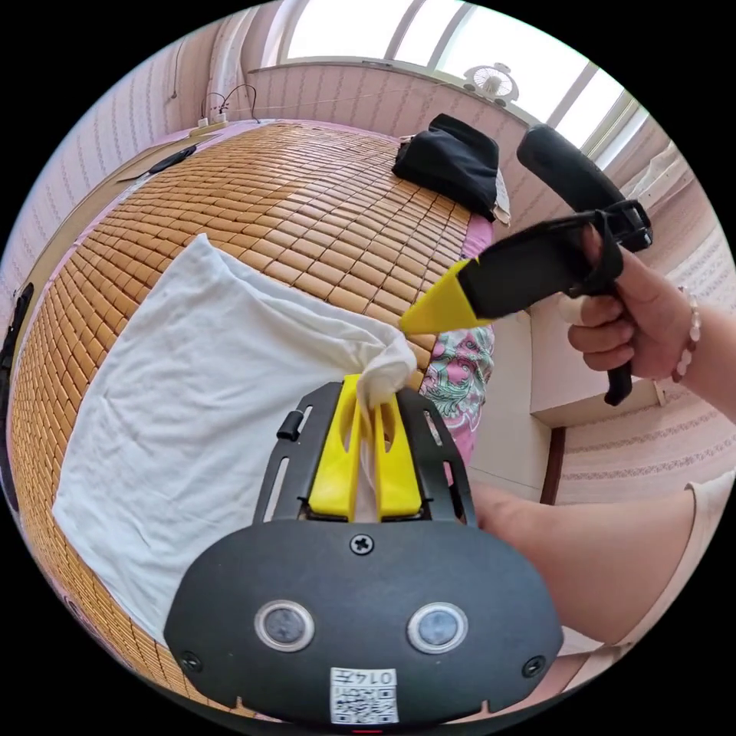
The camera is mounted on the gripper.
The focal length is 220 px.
hey which is further back, pixel (553, 390) or pixel (250, 211)

pixel (553, 390)

Please tell me the depth of pixel (416, 212) as seen from the camera. [inches] Just the number.

11.0

Let me know the depth of pixel (412, 221). [inches] Just the number.

10.5

depth from camera for pixel (199, 457)
[inches] Just the number.

4.9

